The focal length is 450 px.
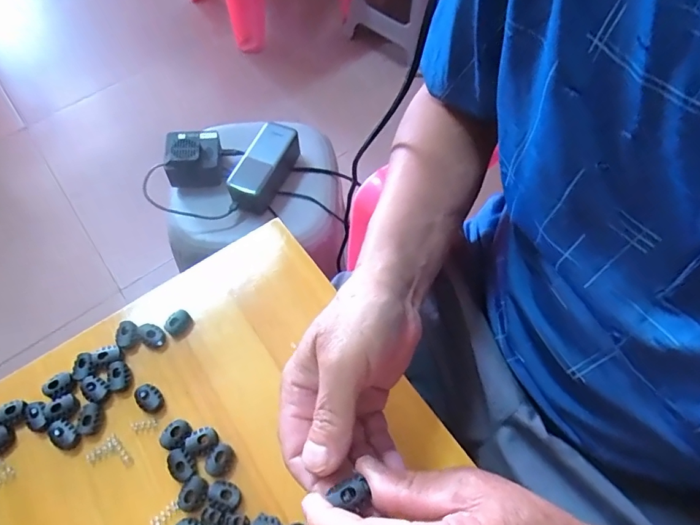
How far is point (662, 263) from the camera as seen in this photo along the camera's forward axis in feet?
0.812

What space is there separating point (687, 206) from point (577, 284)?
81 millimetres

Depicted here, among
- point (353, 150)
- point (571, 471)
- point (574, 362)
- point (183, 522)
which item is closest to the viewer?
point (183, 522)

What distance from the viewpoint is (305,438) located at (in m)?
0.252

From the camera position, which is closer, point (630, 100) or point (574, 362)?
point (630, 100)

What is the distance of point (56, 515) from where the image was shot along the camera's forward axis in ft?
0.957

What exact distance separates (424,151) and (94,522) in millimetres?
357

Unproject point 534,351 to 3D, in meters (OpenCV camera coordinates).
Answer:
(0.143, 0.069, 0.364)

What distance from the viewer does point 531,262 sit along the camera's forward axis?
0.341 metres

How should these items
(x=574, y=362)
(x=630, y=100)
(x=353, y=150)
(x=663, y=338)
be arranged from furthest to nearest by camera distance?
1. (x=353, y=150)
2. (x=574, y=362)
3. (x=663, y=338)
4. (x=630, y=100)

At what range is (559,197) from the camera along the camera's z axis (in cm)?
27.8

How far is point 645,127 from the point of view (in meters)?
0.221

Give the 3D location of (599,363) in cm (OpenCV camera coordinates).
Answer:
(16.6, 6.8, 31.5)

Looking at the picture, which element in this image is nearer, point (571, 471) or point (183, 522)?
point (183, 522)

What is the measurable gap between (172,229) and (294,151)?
0.699 feet

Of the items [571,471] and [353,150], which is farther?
[353,150]

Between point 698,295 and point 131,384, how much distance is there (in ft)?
1.195

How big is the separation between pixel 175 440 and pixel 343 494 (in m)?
0.144

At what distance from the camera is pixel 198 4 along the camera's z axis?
1.399 meters

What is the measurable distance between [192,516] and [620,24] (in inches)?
14.38

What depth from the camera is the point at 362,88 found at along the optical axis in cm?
118.2

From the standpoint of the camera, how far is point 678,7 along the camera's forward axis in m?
0.190

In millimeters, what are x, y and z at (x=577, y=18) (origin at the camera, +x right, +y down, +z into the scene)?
(108, -118, 225)
